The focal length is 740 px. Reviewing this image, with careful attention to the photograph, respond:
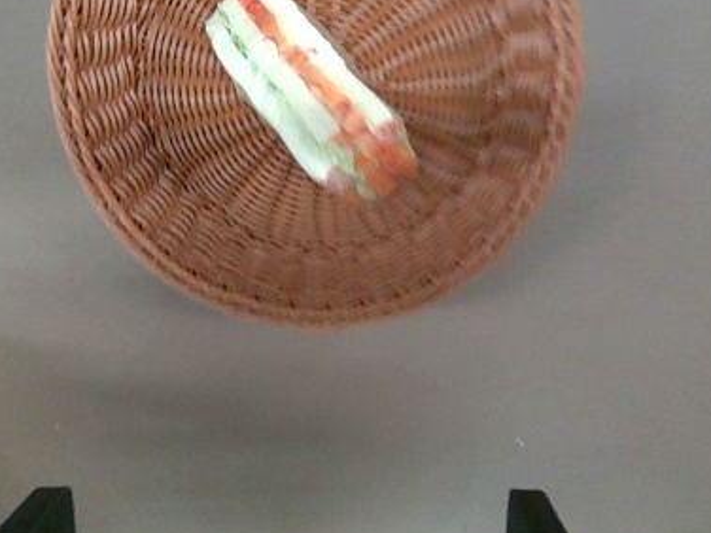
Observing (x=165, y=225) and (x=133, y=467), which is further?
(x=133, y=467)

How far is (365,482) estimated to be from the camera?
1.839 feet

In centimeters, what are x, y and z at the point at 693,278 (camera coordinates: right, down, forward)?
(22.9, 0.8, 49.7)

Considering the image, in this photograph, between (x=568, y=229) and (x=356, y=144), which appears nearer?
(x=356, y=144)

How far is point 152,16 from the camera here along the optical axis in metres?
0.432

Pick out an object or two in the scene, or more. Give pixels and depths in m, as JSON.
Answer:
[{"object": "basket", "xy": [120, 180], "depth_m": 0.438}, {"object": "sandwich", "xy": [309, 85], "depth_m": 0.371}]

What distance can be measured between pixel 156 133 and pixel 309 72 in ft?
0.432

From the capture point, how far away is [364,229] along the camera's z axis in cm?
47.4

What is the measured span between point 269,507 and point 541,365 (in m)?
0.236

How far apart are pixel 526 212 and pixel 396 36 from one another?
132mm

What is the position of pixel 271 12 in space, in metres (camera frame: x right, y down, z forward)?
(-0.045, -0.136, 0.390)

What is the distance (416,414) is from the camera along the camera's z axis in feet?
1.767

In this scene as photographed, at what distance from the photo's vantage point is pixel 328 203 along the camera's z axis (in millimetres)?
474

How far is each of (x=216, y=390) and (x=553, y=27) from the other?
33.3 cm

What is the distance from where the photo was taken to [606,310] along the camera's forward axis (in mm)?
506

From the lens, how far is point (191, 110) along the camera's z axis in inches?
17.94

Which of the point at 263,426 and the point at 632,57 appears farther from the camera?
the point at 263,426

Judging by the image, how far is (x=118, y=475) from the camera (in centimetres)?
56.3
